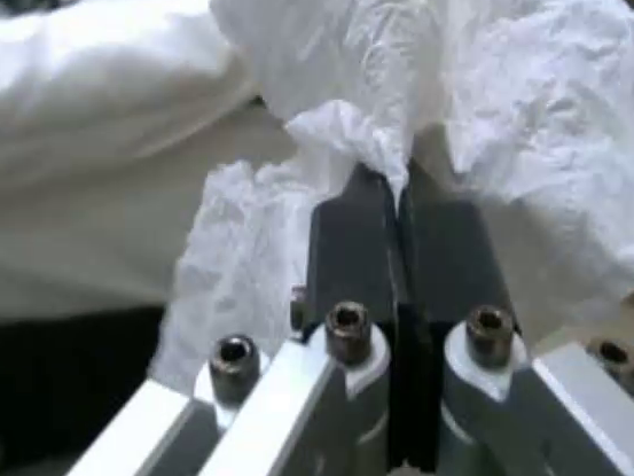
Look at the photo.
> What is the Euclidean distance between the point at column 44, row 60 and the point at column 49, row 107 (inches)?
roughly 1.4 inches
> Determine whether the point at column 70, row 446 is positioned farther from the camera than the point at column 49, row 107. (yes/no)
yes
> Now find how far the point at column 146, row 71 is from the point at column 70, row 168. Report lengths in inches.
roughly 4.4 inches
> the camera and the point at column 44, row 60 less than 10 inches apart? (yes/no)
no
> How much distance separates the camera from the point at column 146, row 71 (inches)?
roughly 24.4 inches
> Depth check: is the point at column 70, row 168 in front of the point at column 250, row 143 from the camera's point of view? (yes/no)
yes
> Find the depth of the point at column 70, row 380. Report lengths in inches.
roughly 26.2 inches
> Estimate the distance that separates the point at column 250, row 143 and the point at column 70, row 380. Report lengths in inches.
roughly 11.8 inches
